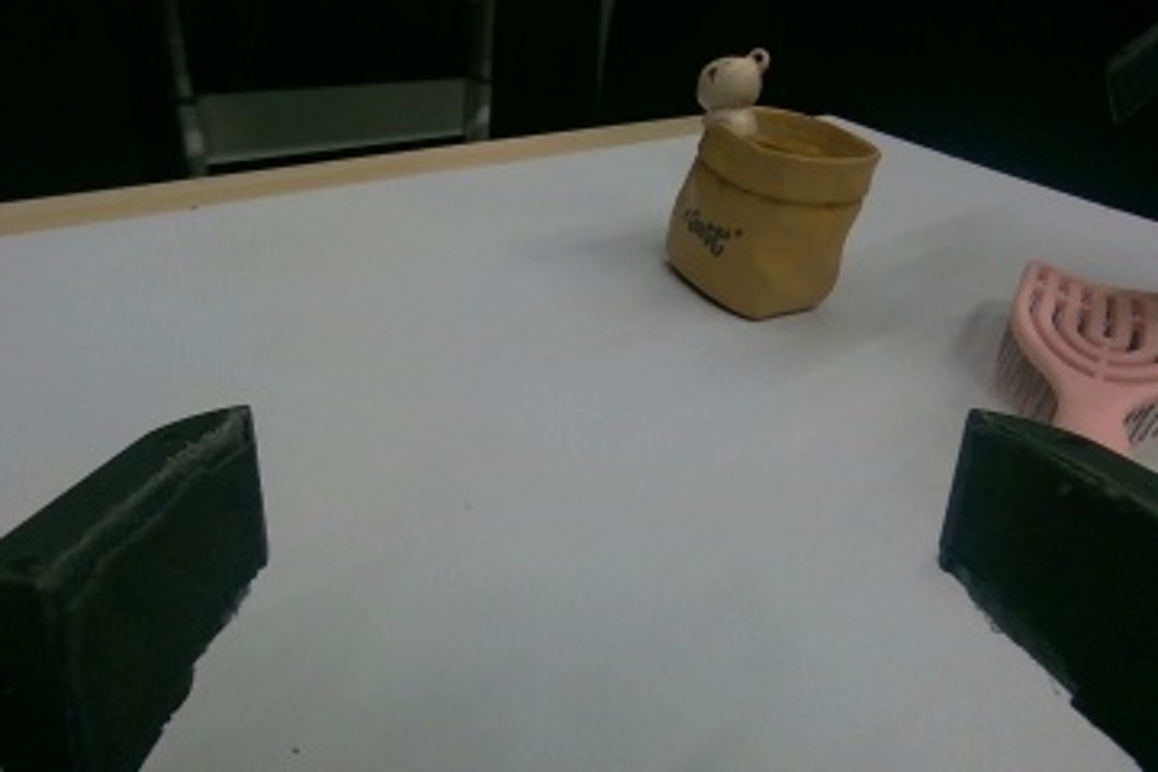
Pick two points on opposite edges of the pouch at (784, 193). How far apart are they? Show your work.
Real size ~ 7.5 cm
Edge pixels: (691, 163), (853, 216)
Size in pixels = sqrt((853 - 691)**2 + (216 - 163)**2) = 170 px
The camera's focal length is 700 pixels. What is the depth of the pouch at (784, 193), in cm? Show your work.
Depth = focal length * real size / size in pixels = 700 * 7.5 / 170 = 30.9 cm
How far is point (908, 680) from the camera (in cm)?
18.2
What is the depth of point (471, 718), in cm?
16.3
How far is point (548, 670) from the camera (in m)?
0.174
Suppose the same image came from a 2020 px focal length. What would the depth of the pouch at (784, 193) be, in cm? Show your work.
Depth = focal length * real size / size in pixels = 2020 * 7.5 / 170 = 89.1 cm
